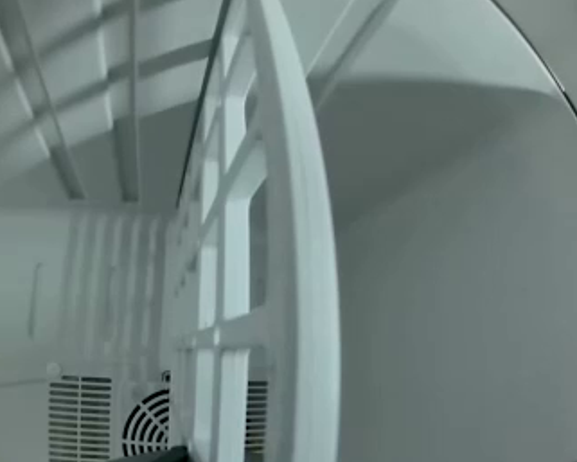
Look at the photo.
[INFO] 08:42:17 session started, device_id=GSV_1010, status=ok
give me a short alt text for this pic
white gridded panel inside a pale enclosure
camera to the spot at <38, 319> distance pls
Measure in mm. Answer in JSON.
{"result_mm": 126}
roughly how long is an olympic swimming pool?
50 metres
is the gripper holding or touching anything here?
it's hard to tell, since only a small dark bit shows at the bottom edge, right by a white gridded panel.
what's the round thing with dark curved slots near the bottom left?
it looks like a round fan grille.
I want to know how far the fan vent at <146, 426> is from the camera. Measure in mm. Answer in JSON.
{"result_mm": 132}
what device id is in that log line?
GSV_1010
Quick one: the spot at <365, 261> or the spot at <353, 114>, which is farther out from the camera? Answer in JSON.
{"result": "spot at <365, 261>"}
